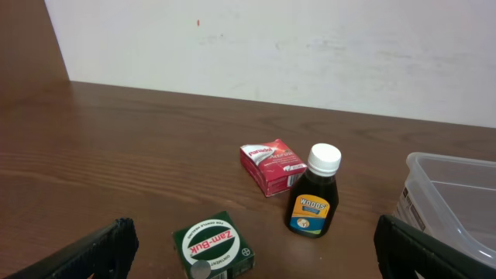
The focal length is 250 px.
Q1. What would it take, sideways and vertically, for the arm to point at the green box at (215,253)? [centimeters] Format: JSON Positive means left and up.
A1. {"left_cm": 3.2, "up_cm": -12.9}

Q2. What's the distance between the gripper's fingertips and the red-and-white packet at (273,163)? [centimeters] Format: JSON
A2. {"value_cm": 25.5}

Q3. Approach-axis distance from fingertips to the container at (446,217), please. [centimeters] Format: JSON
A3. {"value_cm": 8.0}

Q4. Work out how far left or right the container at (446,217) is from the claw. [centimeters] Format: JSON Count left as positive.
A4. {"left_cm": -15.7}

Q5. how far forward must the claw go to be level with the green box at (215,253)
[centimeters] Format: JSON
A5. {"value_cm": 9.5}

